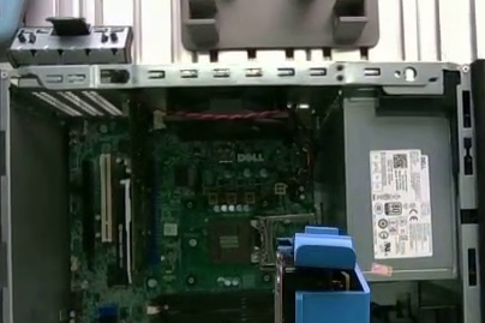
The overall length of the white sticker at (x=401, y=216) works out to 7.7 cm.
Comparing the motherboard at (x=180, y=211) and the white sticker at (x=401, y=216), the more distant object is the motherboard.
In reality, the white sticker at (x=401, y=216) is 4.2 cm wide.
